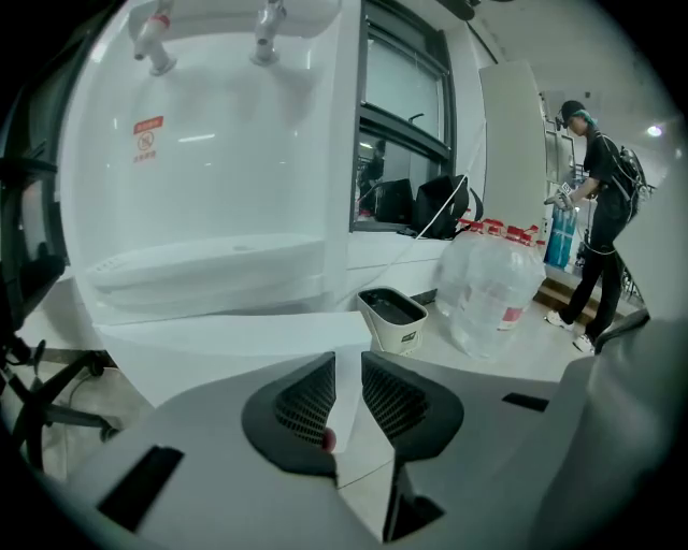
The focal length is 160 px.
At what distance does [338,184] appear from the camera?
13.5 cm

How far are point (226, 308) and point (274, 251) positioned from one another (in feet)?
0.220

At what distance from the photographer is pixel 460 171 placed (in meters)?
0.949

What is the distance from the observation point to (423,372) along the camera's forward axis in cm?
7.2

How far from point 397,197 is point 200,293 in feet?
4.091

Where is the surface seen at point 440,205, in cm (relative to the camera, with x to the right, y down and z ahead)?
(52.5, -37.7, 77.7)

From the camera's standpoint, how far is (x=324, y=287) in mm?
163

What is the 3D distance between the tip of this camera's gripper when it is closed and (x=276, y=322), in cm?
6.5

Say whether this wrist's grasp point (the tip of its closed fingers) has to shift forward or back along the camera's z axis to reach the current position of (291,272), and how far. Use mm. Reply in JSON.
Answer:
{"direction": "forward", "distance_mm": 26}

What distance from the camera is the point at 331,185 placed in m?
0.133

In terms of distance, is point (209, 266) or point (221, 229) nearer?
point (209, 266)

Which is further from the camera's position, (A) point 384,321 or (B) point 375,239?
(B) point 375,239

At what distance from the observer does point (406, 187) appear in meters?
1.093

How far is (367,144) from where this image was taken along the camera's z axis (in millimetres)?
830

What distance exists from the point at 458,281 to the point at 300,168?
794 millimetres

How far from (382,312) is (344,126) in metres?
0.589

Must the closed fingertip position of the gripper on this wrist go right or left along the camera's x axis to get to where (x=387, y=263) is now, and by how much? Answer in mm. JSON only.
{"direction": "right", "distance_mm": 168}

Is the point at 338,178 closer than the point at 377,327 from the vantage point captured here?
Yes

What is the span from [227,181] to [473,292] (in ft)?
2.479

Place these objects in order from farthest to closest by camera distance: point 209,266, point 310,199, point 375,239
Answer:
point 375,239
point 310,199
point 209,266

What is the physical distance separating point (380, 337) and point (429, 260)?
514 millimetres

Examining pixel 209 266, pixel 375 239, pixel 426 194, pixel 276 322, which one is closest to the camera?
pixel 209 266

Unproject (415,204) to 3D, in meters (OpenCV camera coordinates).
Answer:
(0.431, -0.424, 0.896)

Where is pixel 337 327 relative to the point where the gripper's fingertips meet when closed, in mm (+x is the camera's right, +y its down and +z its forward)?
(-14, -13, 12)

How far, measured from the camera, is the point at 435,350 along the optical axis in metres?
0.562

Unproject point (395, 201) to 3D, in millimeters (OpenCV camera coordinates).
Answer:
(368, -531, 1095)

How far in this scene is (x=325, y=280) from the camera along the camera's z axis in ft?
0.530
